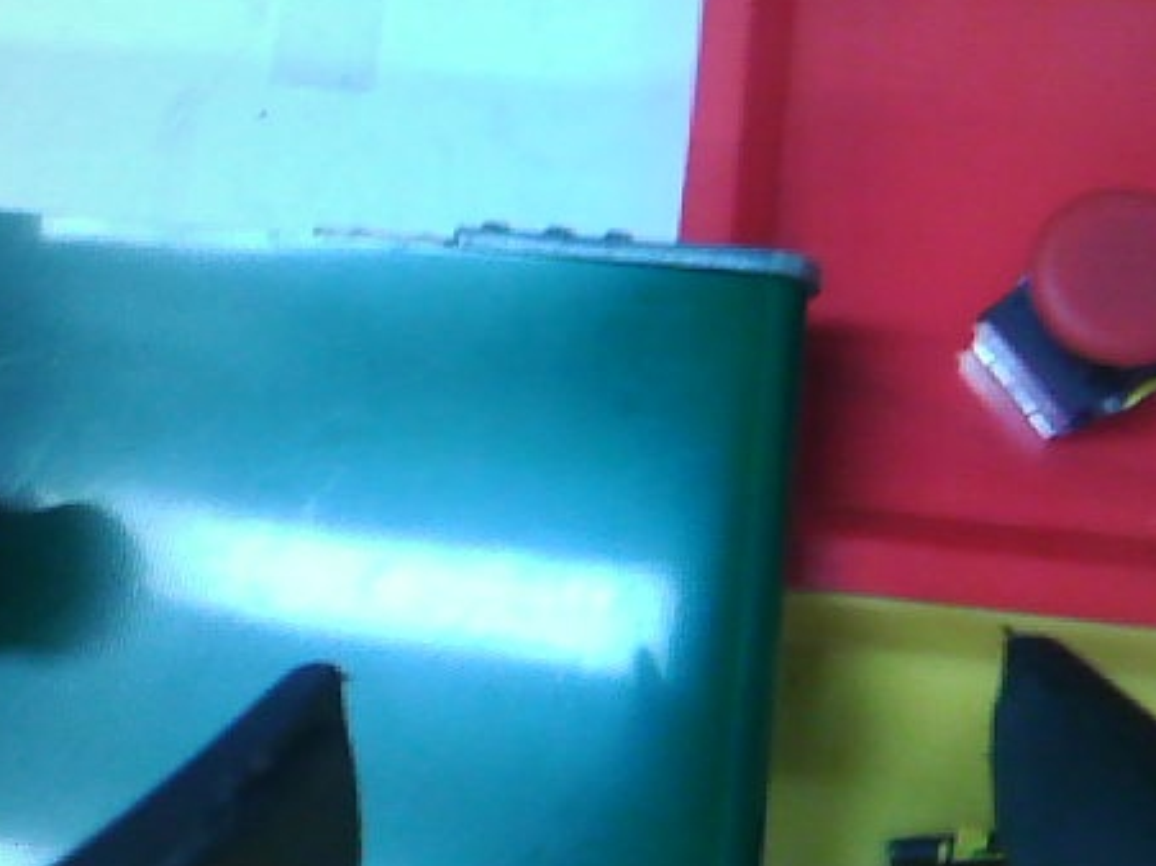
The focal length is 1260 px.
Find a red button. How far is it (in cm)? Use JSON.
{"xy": [1126, 267], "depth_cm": 25.9}
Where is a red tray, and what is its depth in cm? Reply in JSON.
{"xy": [985, 21], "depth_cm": 35.4}
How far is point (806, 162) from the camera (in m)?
0.349
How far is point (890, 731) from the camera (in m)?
0.318
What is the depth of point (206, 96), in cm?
36.7
